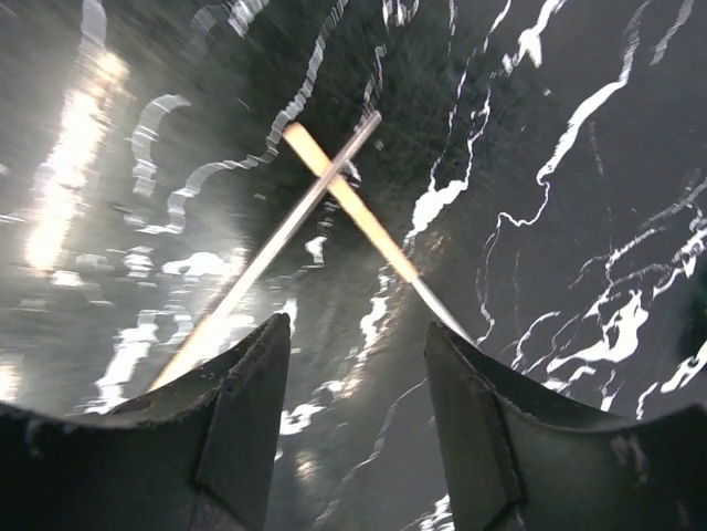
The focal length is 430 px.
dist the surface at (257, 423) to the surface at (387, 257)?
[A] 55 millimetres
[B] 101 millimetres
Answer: B
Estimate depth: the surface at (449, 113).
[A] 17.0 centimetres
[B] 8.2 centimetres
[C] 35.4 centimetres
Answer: A
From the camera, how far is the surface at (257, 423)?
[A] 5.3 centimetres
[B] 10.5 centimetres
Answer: B
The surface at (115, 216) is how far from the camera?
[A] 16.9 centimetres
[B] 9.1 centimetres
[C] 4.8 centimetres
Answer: A
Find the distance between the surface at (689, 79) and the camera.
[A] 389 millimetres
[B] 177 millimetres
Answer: B
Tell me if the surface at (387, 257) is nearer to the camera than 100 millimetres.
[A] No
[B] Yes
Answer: A
